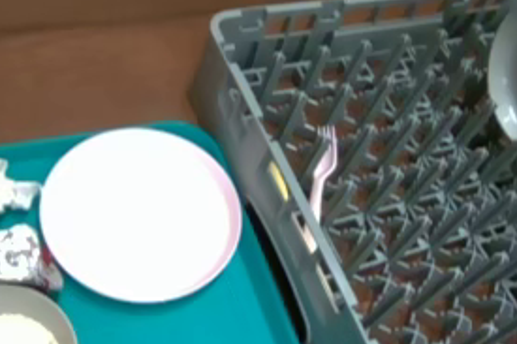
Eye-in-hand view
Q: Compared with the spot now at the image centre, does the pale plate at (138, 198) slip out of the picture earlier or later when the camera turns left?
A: Later
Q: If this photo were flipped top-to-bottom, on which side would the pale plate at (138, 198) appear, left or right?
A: Left
